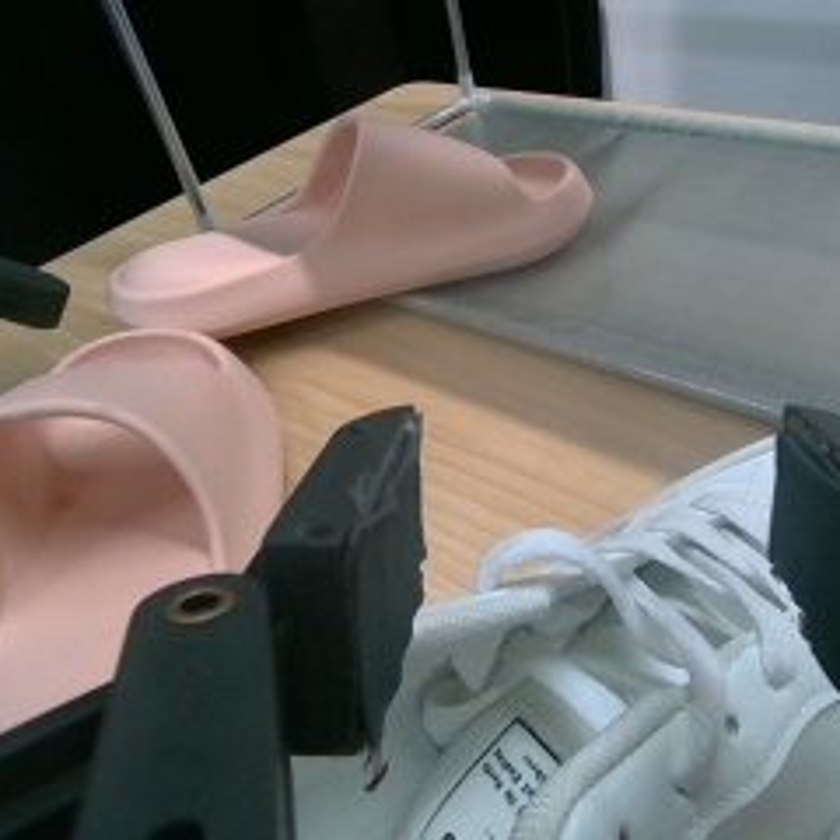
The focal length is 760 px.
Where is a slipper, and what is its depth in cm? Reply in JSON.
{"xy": [414, 215], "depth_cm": 38.3}
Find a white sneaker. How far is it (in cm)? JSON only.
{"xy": [635, 747], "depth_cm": 11.4}
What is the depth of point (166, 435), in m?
0.248
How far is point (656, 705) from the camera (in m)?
0.120
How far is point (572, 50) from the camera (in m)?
1.518
